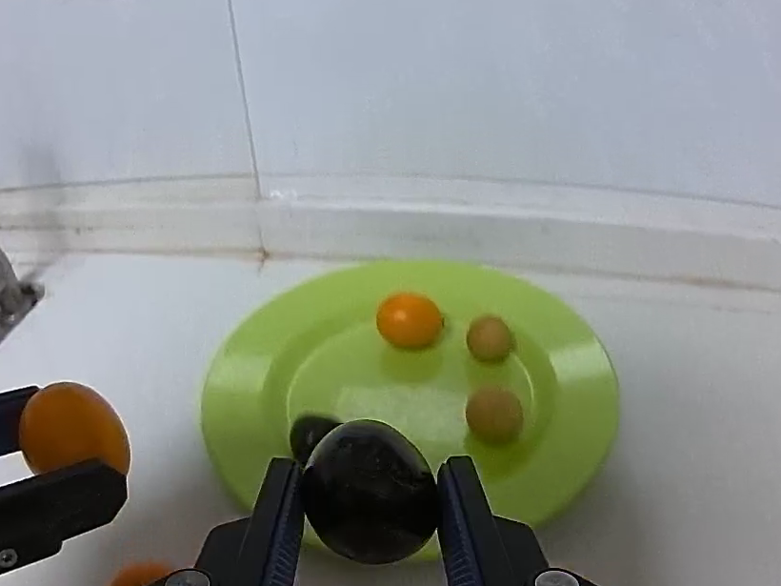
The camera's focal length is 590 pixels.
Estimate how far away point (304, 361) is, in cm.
34.3
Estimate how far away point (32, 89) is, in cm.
42.2
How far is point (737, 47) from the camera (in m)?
0.293
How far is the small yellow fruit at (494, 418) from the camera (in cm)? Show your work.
True span ~ 2.8 cm
Edge pixels: (494, 386), (494, 444)
Apparent span = 444 - 386 = 58 px
Distance from the camera = focal length * true span / apparent span = 590 * 2.8 / 58 = 28.5 cm
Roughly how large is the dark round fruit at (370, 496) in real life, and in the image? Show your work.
True span ~ 3.0 cm
Edge pixels: (318, 444), (420, 546)
Apparent span = sqrt((420 - 318)**2 + (546 - 444)**2) = 144 px
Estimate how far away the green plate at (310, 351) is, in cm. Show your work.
True span ~ 22.2 cm
Edge pixels: (207, 375), (618, 401)
Apparent span = sqrt((618 - 207)**2 + (401 - 375)**2) = 412 px
Distance from the camera = focal length * true span / apparent span = 590 * 22.2 / 412 = 31.8 cm
